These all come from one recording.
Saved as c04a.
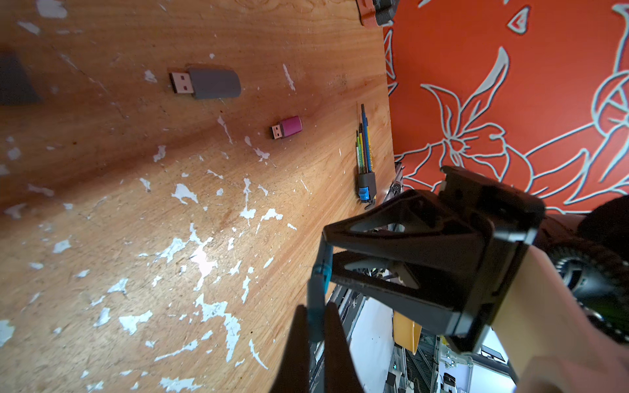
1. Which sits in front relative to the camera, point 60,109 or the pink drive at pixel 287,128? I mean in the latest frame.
point 60,109
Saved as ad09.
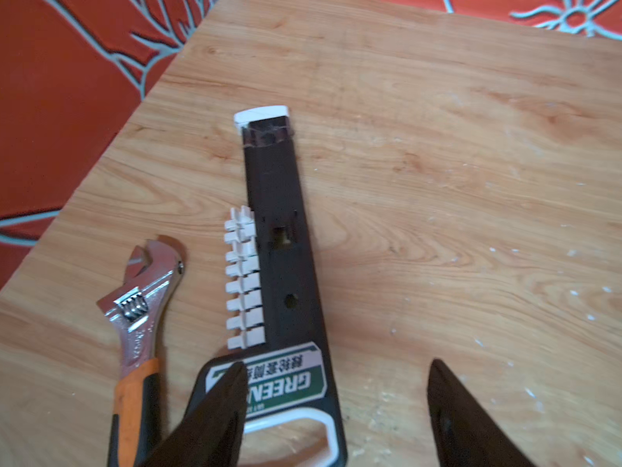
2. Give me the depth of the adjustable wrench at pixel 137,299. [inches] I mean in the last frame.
7.6
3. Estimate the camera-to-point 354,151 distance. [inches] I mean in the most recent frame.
9.5
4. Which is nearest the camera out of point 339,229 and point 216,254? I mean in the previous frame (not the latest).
point 339,229
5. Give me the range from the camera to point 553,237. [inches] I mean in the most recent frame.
7.6
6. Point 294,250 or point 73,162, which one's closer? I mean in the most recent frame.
point 294,250
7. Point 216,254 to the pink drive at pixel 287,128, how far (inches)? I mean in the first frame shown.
5.2
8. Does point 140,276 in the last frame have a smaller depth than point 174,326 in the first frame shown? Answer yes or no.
No.
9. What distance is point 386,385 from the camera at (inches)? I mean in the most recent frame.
6.6
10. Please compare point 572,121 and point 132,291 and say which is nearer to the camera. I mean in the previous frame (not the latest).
point 132,291
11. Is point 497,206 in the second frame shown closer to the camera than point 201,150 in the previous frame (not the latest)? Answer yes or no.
No.
